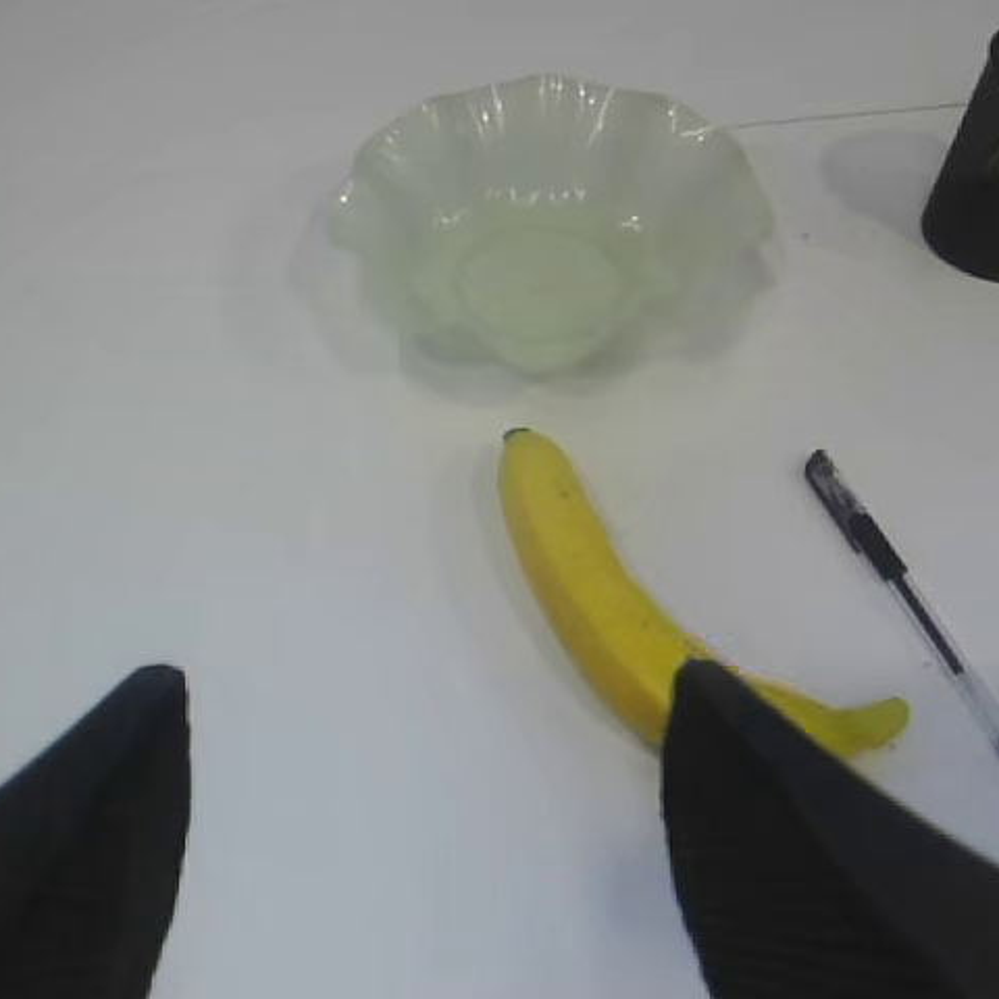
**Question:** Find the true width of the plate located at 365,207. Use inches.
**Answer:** 8.1 in

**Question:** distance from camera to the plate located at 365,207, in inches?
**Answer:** 21.7 in

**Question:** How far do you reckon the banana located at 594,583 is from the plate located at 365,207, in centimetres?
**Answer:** 25.8 cm

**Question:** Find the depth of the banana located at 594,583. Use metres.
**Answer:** 0.397 m

